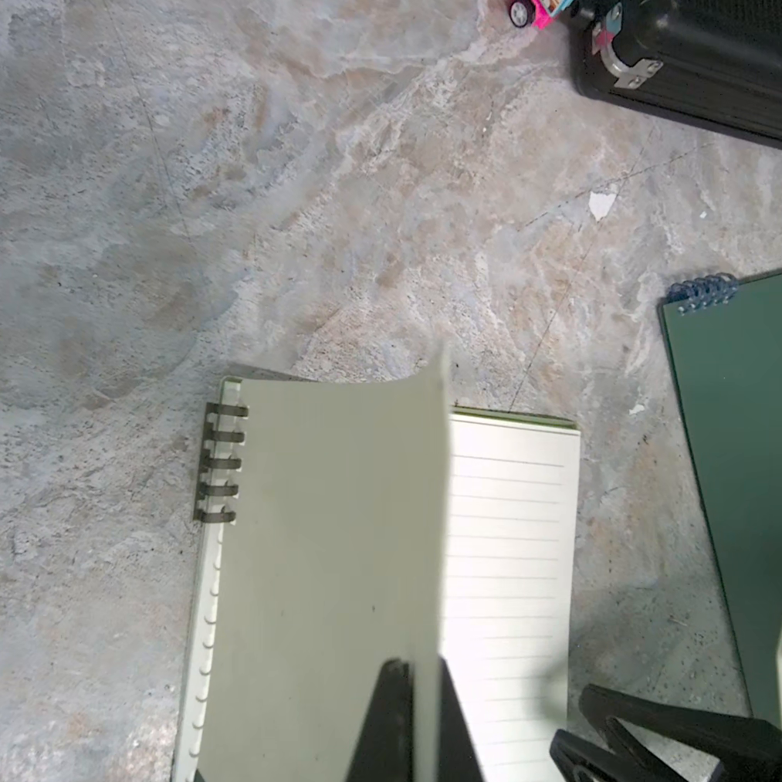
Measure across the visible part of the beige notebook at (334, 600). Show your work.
True size ≈ 18.2 cm
Edge pixels: (197, 595), (568, 611)
Size in pixels = √((568 - 197)² + (611 - 595)²) = 371 px
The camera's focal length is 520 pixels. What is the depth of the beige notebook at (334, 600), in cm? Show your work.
Distance from the camera = focal length · true size / size in pixels = 520 · 18.2 / 371 = 25.5 cm
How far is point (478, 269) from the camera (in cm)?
26.9
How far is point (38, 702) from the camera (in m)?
0.191
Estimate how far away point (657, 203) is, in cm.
31.5
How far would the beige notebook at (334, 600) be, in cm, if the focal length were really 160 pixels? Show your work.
Distance from the camera = focal length · true size / size in pixels = 160 · 18.2 / 371 = 7.8 cm
